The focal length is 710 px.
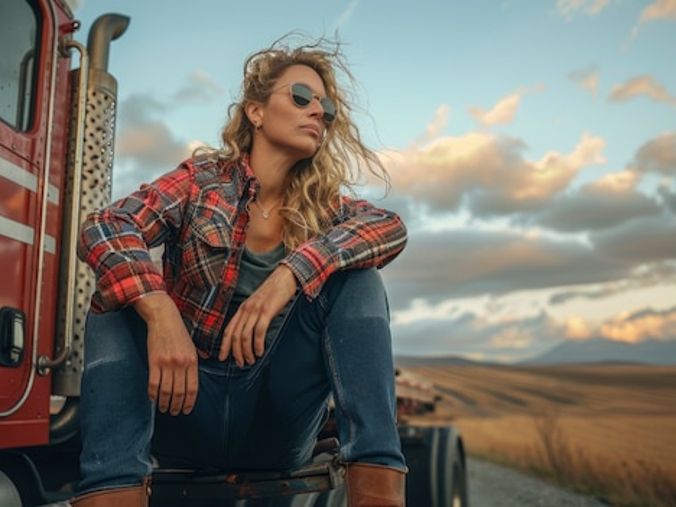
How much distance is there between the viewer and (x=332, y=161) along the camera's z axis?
235cm

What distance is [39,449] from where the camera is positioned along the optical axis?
111 inches

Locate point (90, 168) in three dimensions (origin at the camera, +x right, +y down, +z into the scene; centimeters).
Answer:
(-98, -34, 274)

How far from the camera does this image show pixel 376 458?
1630 mm

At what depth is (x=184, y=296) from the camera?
1.93 m

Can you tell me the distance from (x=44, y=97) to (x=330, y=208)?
3.98 ft

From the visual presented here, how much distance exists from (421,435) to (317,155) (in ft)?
7.61

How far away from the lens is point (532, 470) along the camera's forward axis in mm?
10786

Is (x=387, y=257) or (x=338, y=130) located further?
(x=338, y=130)

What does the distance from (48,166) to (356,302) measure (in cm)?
141

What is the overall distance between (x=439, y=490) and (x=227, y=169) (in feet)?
8.40

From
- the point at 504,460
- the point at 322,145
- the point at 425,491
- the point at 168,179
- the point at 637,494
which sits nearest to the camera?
the point at 168,179

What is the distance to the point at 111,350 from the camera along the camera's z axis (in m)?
1.66

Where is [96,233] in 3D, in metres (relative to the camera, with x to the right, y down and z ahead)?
(-0.61, -0.05, 1.74)

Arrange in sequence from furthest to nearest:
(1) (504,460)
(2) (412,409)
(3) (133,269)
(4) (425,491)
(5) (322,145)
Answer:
(1) (504,460), (2) (412,409), (4) (425,491), (5) (322,145), (3) (133,269)

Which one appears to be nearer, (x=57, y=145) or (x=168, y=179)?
(x=168, y=179)

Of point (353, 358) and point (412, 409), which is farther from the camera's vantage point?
point (412, 409)

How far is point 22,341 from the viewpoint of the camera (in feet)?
7.59

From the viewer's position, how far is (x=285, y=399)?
1831 mm

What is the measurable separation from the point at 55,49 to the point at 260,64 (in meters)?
0.84

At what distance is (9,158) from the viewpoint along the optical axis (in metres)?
2.36

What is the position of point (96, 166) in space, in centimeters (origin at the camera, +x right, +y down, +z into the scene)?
(-96, -34, 276)

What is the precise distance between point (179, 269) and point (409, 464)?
245 cm
